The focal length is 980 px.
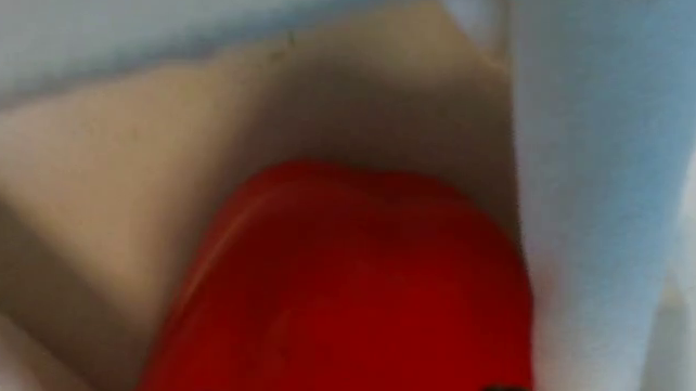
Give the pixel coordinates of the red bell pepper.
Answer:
[345,278]

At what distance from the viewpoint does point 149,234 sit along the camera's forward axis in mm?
184

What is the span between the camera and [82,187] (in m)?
0.18

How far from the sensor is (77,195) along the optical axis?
18.0 centimetres

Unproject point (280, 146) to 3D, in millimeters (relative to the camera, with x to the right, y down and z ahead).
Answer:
(-12, -9, 176)

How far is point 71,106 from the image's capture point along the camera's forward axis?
172 mm

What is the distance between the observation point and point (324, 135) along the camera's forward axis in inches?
6.89

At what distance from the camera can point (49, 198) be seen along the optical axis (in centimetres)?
18.1

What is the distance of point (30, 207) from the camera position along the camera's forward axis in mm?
181

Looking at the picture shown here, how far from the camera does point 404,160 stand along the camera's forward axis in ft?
0.58
